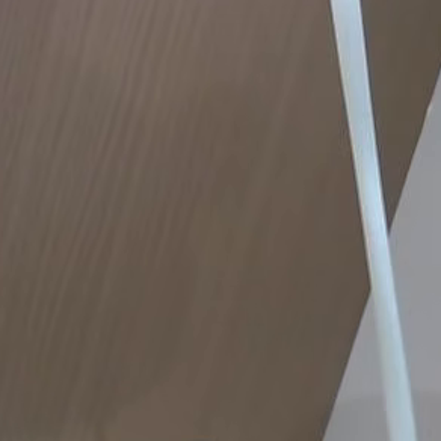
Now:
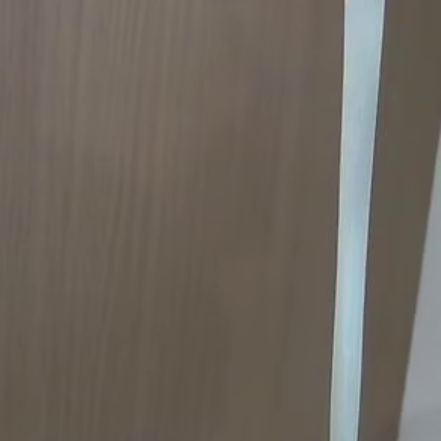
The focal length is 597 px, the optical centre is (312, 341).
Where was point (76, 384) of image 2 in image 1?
[93, 265]
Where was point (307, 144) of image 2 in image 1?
[337, 72]
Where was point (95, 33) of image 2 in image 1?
out of view
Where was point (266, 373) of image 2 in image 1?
[270, 293]
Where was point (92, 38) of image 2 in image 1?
out of view
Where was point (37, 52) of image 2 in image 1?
out of view
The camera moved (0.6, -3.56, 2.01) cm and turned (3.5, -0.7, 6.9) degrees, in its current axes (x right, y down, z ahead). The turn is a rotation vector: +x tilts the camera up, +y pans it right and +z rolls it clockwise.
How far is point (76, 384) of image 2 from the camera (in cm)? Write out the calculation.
Same point in image 1: (93, 265)
Lens distortion: small
With the camera's turn undone = (93, 265) rotated by (-3.5, 0.7, -6.9) degrees = (97, 328)
Parallax in y = 328 - 384 = -56 px
Pixels from centre = 328 - 341 = -13 px
Depth = (focal length · move down - pixels from centre · move ahead) / parallax = (597 · (-3.56) - (-13) · 2.01) / (-56) = (-2125.32 - (-26.13)) / (-56) = -2099.19 / (-56) = 37.5 cm
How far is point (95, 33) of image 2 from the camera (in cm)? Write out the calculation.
Same point in image 1: out of view, so can't triangulate
Estimated depth ≈ 33.3 cm
